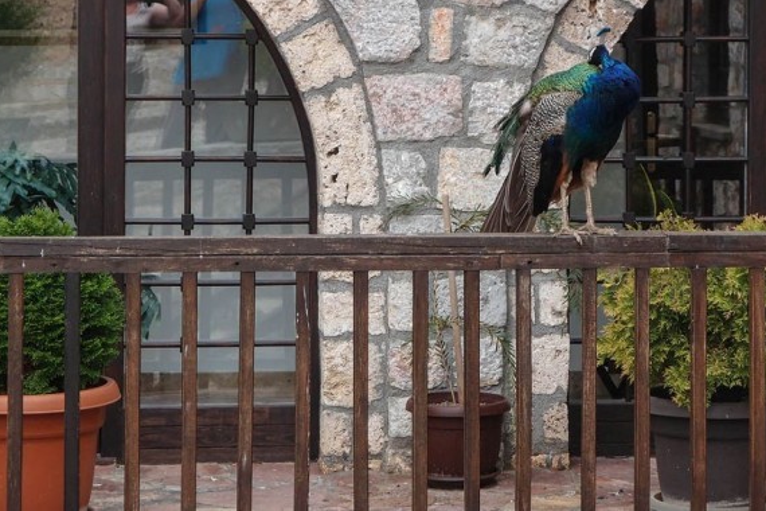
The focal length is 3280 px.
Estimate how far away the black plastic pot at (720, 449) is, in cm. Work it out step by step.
Endpoints: (711, 401), (711, 504)
Real size ≈ 30.5 cm
Size in pixels = 504 − 401 = 103 px
Distance from the camera = focal length × real size / size in pixels = 3280 × 30.5 / 103 = 971.3 cm
